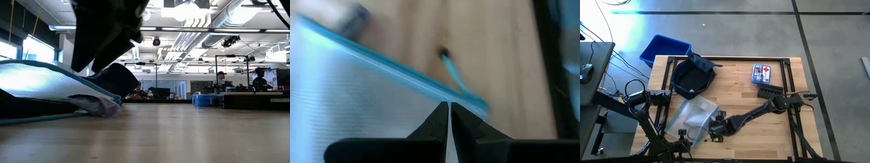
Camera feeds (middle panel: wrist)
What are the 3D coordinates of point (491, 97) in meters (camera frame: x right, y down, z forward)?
(0.058, 0.016, 0.154)

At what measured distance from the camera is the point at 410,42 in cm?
19.7

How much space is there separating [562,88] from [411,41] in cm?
17.8

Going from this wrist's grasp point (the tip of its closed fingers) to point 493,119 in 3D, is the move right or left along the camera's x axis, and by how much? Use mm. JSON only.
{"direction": "right", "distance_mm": 48}

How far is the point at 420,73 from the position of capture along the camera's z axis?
0.179m

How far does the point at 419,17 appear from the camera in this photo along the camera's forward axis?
0.676 feet

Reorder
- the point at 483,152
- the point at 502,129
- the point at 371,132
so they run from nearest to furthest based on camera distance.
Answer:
the point at 483,152 < the point at 502,129 < the point at 371,132

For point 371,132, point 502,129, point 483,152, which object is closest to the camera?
point 483,152

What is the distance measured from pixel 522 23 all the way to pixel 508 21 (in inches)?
0.58

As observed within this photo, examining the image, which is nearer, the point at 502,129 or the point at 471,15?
the point at 502,129

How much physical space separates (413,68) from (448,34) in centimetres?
6.2

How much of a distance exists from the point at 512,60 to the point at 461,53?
2.24 inches

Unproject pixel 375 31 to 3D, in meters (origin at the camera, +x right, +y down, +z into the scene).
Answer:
(-0.090, -0.077, 0.218)

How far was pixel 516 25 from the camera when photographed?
0.556 ft

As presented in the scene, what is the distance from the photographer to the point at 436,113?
3.21 inches

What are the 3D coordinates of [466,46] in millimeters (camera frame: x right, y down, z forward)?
(37, -44, 177)

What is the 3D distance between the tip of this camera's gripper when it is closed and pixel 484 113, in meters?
0.057

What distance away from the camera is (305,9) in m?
0.273

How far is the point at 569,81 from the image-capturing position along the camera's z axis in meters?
0.141

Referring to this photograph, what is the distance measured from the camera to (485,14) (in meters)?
0.183

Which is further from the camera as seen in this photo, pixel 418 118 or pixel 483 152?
pixel 418 118

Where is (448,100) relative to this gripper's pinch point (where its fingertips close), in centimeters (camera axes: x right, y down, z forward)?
(0.3, 0.0, 4.8)

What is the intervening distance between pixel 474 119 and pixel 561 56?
0.140 metres

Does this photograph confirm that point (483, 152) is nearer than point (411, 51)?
Yes

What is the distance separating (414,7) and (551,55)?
0.184 m

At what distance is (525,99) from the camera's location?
0.479 ft

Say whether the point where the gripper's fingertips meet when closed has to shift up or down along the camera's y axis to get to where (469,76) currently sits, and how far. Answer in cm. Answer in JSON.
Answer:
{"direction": "up", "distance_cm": 2.6}
